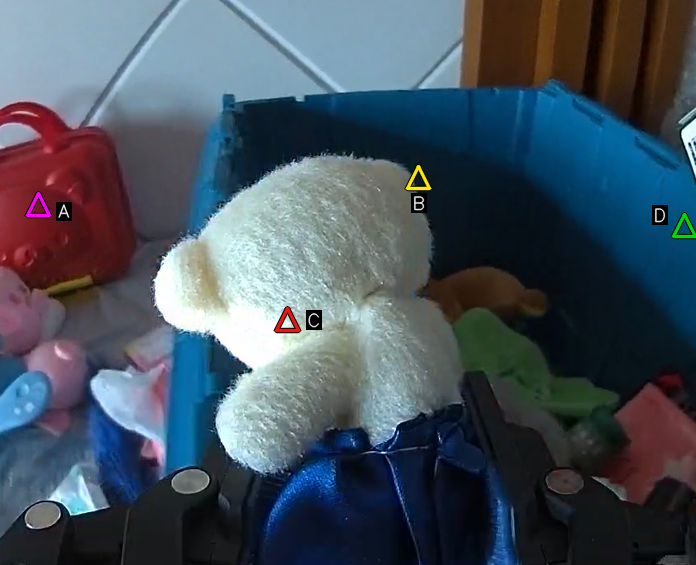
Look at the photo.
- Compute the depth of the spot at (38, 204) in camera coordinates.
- 611 millimetres
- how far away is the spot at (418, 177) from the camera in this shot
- 605 millimetres
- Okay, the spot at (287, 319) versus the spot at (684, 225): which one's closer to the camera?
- the spot at (287, 319)
